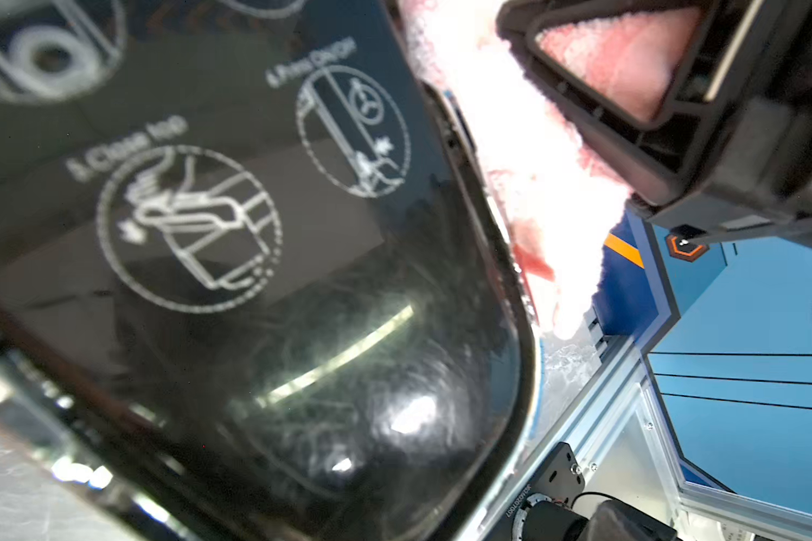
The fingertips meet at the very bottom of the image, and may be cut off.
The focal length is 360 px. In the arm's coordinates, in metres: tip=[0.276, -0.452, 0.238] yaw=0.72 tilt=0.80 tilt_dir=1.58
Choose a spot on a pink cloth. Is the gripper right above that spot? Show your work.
Pink cloth: at (561, 195)
Where the gripper would land: (265, 418)
Gap right in the image ≈ 0.047 m
Gap up in the image ≈ 0.092 m
Image right, in the arm's axes = (cos(yaw), sin(yaw)) = (cos(0.72), sin(0.72)) = (0.752, 0.659)
Image up, in the arm's axes = (-sin(yaw), cos(yaw)) = (-0.659, 0.752)
Move = gap right · image right + gap up · image up = 0.047 · (0.752, 0.659) + 0.092 · (-0.659, 0.752) = (-0.025, 0.100) m
Goal = tip + move = (0.276, -0.452) + (-0.025, 0.100) = (0.251, -0.352) m
Distance to move = √((-0.025)² + 0.100²) = 0.103 m
Lined up (within 0.02 m)? 0.103 ≥ 0.02, so no
